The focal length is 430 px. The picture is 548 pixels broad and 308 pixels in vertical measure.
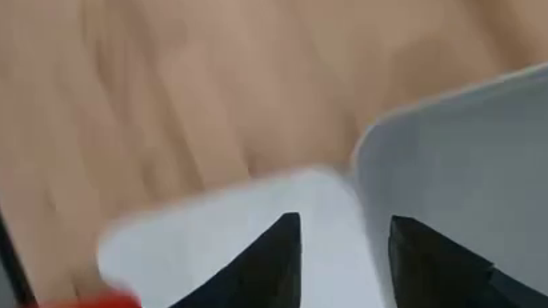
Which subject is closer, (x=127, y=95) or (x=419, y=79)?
(x=419, y=79)

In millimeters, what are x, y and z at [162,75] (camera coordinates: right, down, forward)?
(-94, -67, 378)

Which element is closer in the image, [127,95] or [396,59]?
[396,59]

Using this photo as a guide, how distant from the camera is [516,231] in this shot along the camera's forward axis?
289mm

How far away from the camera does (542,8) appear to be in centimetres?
30.3

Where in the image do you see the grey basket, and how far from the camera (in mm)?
[540,179], 289 mm

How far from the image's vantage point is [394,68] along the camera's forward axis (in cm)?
33.0

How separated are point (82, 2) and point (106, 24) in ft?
0.104

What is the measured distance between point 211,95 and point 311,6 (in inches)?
4.31

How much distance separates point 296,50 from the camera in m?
0.348

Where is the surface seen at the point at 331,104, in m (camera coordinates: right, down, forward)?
(0.046, -0.039, 0.342)

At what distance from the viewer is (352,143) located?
0.339m

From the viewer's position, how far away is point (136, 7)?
15.06 inches

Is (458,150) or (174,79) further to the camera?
(174,79)

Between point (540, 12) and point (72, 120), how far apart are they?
1.295 ft

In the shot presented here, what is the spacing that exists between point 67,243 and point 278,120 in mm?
223

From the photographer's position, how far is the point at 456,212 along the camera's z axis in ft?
0.985

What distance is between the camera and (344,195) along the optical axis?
0.307m
